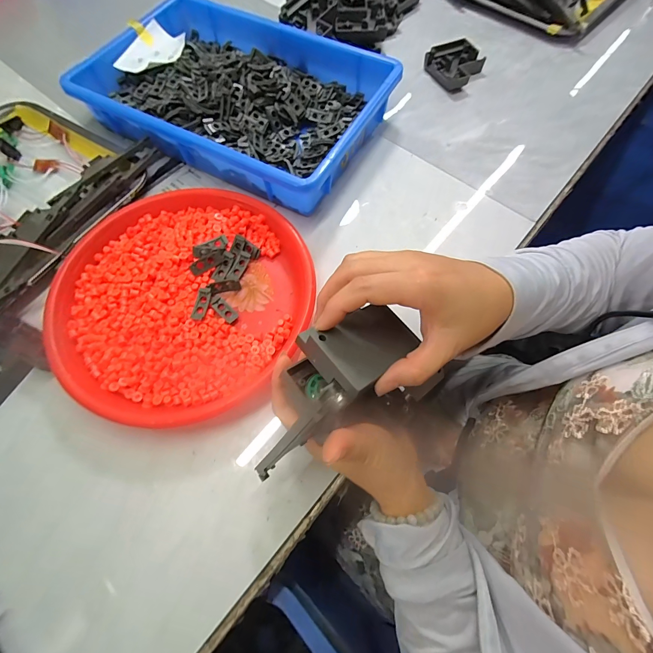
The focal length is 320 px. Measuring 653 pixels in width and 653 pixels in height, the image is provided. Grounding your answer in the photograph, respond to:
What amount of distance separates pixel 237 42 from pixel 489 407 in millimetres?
616

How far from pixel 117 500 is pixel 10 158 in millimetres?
456

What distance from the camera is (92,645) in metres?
0.234

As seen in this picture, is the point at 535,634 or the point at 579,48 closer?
the point at 535,634

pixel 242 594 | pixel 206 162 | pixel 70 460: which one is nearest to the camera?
pixel 242 594

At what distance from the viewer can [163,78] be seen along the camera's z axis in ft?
1.405

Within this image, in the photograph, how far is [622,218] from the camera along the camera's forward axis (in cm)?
76.7

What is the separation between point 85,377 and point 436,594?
0.335 m

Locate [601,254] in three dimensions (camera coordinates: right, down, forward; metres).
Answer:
(0.246, -0.065, 0.287)

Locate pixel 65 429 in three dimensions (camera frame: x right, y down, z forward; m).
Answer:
(-0.239, 0.094, 0.295)

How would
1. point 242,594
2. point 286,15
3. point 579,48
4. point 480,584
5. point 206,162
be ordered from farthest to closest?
point 579,48 → point 286,15 → point 206,162 → point 242,594 → point 480,584

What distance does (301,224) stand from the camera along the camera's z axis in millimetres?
384

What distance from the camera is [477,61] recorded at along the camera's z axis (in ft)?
1.609

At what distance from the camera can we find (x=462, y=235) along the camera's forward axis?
382 millimetres

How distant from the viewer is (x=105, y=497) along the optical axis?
274 millimetres

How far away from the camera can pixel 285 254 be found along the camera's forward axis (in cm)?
35.8

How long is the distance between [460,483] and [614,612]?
0.560 feet

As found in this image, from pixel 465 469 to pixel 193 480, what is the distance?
25.5 cm

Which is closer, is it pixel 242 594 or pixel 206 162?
pixel 242 594

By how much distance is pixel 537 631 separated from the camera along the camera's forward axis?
181 millimetres

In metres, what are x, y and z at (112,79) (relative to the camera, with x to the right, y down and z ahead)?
(-0.292, -0.337, 0.439)

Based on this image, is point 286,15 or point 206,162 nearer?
point 206,162

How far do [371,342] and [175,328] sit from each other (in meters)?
0.208
